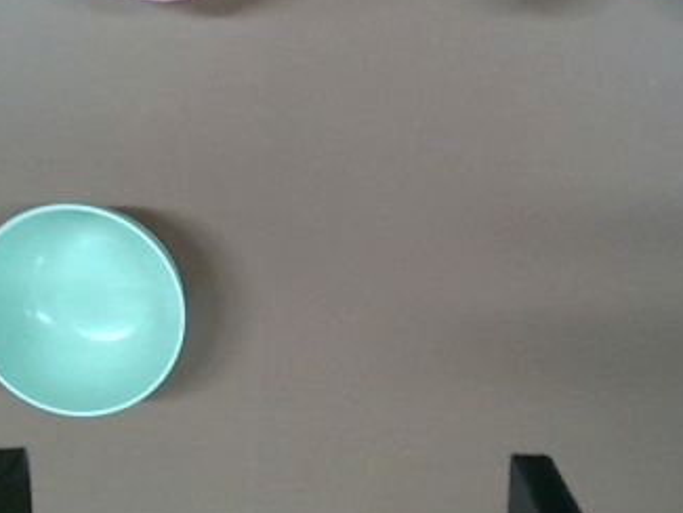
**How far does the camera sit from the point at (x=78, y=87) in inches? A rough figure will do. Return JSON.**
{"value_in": 20}

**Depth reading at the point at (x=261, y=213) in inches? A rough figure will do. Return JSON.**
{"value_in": 21}

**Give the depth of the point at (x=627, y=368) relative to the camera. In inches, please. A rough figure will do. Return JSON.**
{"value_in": 22}

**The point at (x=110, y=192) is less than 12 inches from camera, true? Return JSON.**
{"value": false}

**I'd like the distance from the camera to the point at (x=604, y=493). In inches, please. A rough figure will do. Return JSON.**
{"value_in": 23}

